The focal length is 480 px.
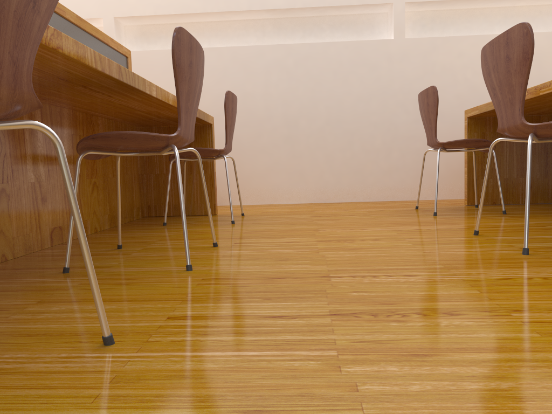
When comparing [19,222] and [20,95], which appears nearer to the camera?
[20,95]

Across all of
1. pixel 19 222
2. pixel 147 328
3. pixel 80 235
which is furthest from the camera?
pixel 19 222

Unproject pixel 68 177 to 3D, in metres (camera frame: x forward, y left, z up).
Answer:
(0.72, 0.31, 0.04)

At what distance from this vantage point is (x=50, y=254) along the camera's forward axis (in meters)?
1.70

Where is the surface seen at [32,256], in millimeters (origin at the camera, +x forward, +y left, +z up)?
(1659, 847, -173)

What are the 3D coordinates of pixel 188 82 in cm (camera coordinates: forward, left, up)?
(144, 26, 38)

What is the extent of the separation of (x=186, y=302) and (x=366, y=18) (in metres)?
3.34

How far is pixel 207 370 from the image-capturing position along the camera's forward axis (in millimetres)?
673

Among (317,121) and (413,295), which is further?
(317,121)

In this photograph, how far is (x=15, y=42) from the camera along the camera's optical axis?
1.96ft

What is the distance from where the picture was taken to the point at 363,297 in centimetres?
102

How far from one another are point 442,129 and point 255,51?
153 cm

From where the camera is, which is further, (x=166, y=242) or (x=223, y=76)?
(x=223, y=76)

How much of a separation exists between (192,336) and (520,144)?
2.83m

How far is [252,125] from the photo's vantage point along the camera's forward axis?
144 inches

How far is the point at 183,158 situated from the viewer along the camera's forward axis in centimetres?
258

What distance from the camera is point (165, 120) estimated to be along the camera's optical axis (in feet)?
8.56

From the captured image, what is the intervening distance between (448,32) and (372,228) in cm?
237

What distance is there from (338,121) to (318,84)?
314 mm

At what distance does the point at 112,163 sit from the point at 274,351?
2014 mm

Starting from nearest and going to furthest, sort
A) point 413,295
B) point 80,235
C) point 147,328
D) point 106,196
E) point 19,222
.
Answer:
point 80,235 → point 147,328 → point 413,295 → point 19,222 → point 106,196

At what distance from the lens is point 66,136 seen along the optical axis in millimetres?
2015

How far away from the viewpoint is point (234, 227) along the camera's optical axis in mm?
2301
